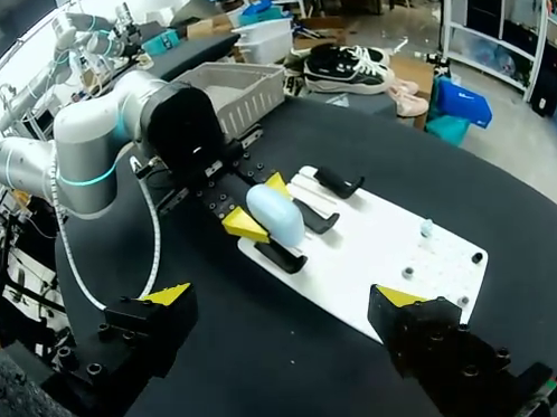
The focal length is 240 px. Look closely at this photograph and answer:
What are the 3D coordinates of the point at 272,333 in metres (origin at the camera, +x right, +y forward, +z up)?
(-0.007, 0.239, -0.141)

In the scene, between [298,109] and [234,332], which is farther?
[298,109]

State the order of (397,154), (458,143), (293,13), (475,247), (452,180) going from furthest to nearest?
1. (293,13)
2. (458,143)
3. (397,154)
4. (452,180)
5. (475,247)

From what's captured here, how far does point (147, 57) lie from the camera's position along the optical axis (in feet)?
3.87

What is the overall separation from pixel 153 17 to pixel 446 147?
505.9 cm

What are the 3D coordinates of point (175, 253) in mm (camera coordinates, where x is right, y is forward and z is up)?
(-157, 330, -69)

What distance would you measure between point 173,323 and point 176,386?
9.76 inches

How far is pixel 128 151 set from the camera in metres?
0.56

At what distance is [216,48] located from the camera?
110.1cm

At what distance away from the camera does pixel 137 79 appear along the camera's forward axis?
0.27 m

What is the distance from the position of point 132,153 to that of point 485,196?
77.8 centimetres

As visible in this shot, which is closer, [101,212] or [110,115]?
[110,115]

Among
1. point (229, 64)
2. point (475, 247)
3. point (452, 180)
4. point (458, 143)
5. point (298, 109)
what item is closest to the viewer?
point (475, 247)

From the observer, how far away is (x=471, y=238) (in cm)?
23.3

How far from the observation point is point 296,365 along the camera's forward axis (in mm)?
213

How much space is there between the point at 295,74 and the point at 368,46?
2.30 metres

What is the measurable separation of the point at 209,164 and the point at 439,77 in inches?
58.51

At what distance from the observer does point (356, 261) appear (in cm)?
25.7

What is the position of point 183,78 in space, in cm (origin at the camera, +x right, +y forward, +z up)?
(-28.1, 58.0, 38.0)

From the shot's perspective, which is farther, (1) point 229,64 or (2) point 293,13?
(2) point 293,13

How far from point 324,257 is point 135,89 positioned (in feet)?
1.11

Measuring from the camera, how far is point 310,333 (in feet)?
0.75

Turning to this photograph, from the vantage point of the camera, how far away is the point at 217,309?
0.27m
